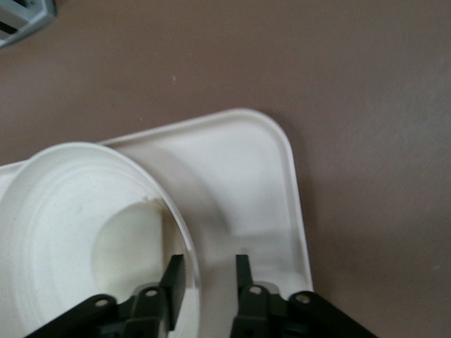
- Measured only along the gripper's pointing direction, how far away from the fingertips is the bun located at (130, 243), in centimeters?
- 3.1cm
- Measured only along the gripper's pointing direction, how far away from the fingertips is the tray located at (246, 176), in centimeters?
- 2.4cm
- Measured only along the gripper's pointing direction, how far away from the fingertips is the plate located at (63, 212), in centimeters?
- 5.4cm
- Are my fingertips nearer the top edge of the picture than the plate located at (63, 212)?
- no
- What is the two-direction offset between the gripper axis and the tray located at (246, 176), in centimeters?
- right by 2.4cm, up by 5.3cm
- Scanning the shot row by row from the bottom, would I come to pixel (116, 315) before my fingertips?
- yes
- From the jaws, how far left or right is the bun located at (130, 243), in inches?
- left by 2.3in
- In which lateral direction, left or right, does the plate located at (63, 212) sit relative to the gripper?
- left
